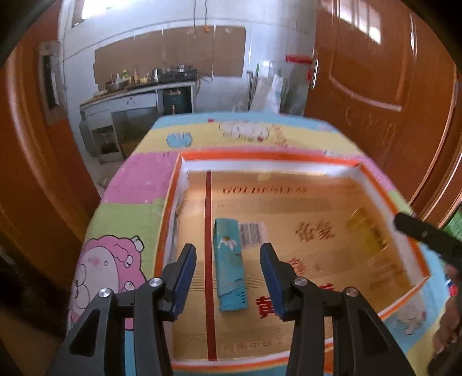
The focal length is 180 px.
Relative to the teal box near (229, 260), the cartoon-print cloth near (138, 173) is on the left in the image.
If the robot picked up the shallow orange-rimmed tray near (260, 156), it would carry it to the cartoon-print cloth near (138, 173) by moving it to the left in the frame.
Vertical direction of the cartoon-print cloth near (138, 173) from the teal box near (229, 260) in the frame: up
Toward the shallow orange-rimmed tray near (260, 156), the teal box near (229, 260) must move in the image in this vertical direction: up.
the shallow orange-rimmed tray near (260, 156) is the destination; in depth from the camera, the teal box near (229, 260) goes farther
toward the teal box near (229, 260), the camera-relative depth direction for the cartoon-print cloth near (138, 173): closer
